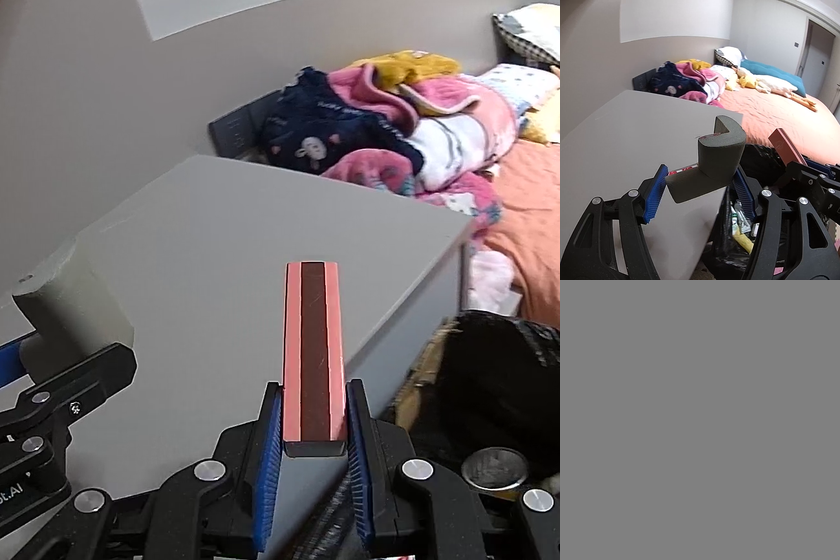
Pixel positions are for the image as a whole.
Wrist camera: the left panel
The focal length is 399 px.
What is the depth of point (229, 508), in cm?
7.0
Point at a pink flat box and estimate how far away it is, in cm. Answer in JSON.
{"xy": [313, 347], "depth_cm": 12.2}
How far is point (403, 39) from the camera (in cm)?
90.1
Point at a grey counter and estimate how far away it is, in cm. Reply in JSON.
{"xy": [250, 223], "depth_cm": 41.8}
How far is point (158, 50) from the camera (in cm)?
50.6
